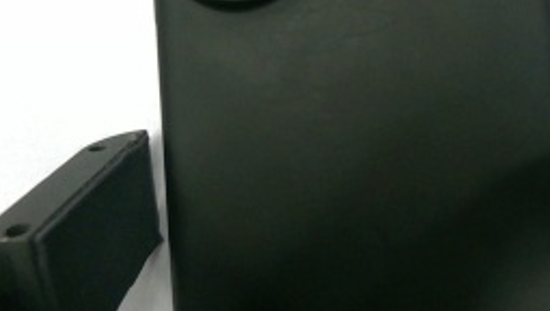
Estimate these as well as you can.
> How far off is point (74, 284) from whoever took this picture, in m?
Somewhere near 0.068 m.
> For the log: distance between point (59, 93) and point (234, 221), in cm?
Looks like 5.1 cm.
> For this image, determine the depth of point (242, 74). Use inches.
Its depth is about 3.3 in.
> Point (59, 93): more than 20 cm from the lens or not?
no
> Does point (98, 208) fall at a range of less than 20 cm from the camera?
yes
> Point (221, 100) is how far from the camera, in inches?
The camera is 3.3 in from point (221, 100).
